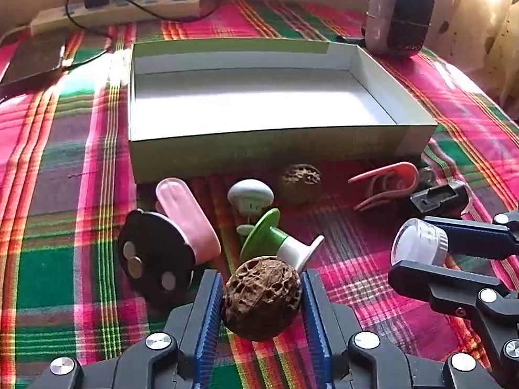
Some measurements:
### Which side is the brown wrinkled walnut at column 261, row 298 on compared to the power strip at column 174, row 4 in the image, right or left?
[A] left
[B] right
[B] right

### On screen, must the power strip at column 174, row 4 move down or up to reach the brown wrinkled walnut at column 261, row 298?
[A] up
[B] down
[B] down

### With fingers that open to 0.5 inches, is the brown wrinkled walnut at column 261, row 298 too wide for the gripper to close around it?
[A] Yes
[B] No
[A] Yes

